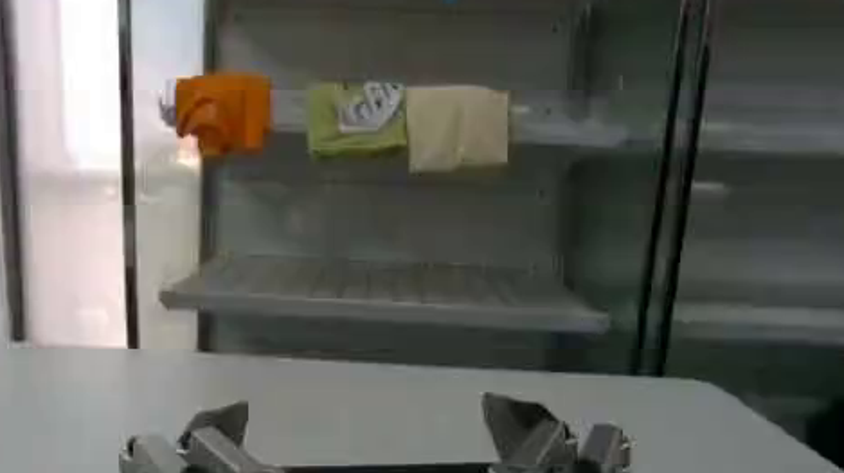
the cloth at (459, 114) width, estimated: 19.0 cm
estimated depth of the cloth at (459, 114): 112.0 cm
